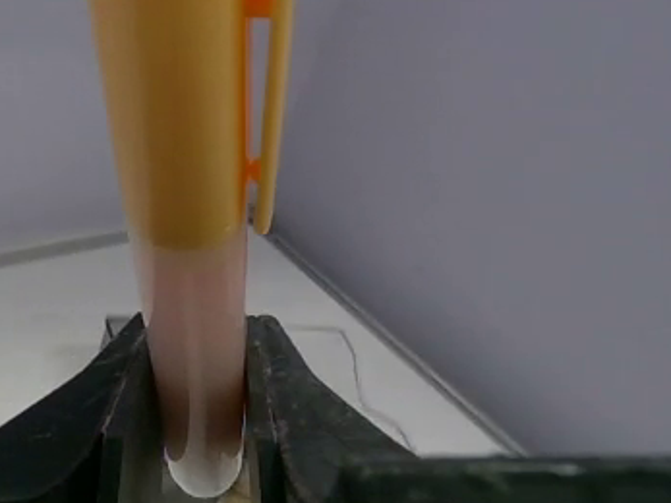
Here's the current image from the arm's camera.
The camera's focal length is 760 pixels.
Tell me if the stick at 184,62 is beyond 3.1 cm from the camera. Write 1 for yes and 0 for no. 1
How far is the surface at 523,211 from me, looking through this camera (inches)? approx. 32.7 in
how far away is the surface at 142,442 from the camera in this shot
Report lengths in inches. approx. 3.2 in
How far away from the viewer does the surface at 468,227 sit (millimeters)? approx. 871 mm
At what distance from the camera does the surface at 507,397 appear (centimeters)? approx. 87.3 cm
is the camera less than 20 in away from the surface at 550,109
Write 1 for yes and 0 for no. 0
